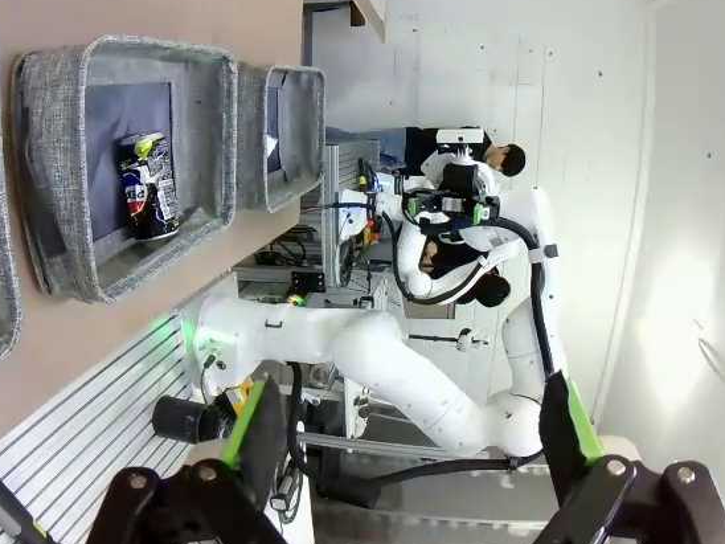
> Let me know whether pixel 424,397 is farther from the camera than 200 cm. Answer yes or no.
No
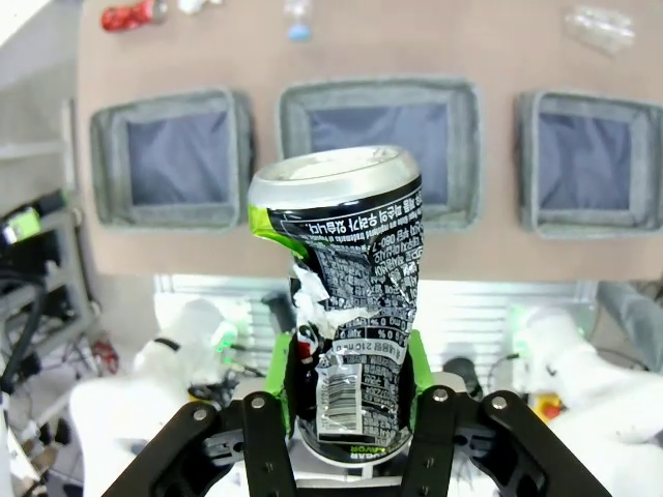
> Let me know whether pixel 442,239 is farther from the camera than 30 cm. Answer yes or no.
Yes
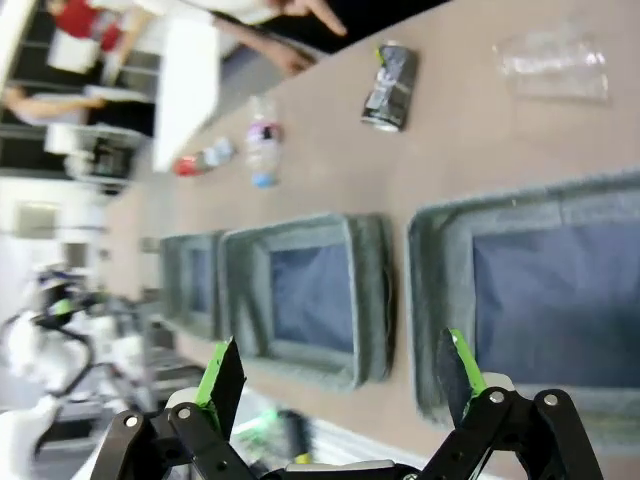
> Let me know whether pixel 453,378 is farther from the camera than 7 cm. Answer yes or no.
Yes
